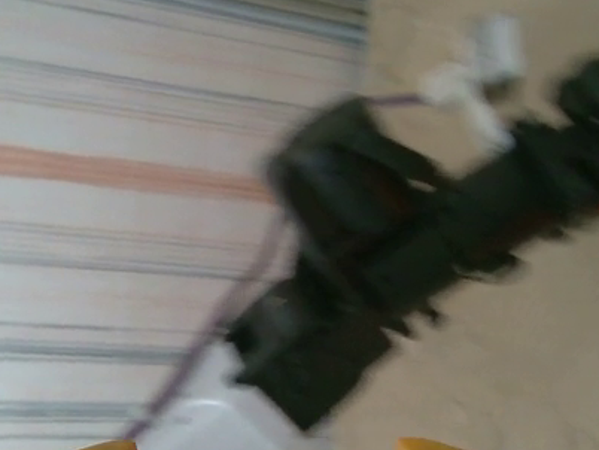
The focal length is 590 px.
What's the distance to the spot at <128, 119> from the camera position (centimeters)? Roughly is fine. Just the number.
72

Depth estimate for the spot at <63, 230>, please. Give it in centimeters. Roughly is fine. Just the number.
69

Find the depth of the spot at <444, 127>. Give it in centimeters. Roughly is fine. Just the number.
60

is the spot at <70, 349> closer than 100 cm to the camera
yep

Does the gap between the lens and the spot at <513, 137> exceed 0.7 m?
nope

